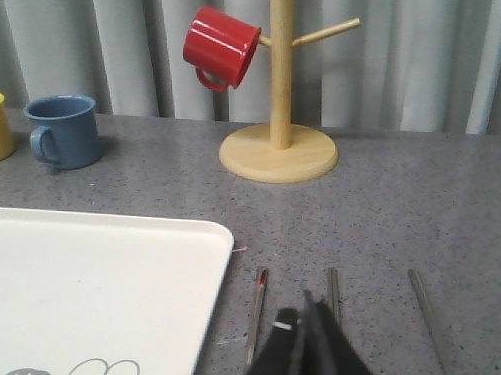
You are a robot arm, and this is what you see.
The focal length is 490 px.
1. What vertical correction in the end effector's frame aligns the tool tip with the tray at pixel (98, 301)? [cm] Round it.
down 14
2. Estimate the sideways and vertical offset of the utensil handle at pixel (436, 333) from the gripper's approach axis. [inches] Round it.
right 4, down 6
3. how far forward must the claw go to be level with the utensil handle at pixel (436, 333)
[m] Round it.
0.22
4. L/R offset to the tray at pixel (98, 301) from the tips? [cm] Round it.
left 16
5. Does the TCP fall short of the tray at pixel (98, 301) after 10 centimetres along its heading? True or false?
True
